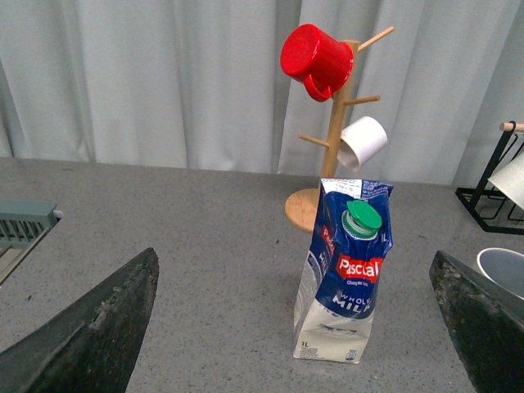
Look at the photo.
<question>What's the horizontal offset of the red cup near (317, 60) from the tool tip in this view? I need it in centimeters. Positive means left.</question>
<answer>-5.8</answer>
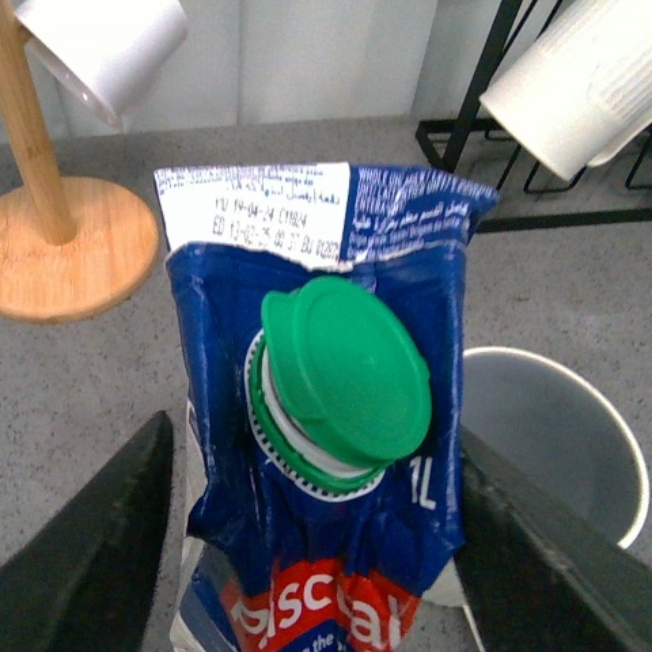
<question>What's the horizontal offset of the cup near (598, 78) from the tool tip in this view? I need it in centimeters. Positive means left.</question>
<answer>-18.7</answer>
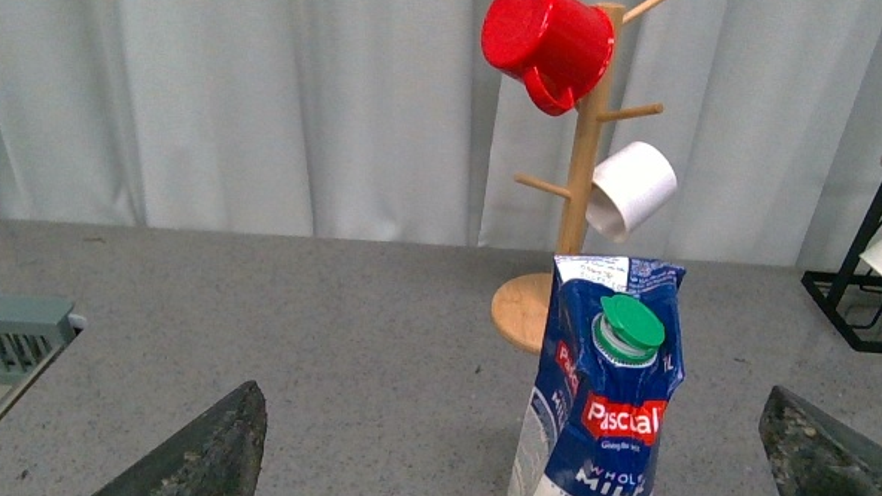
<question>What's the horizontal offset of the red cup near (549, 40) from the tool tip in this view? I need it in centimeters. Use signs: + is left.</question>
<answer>-5.4</answer>
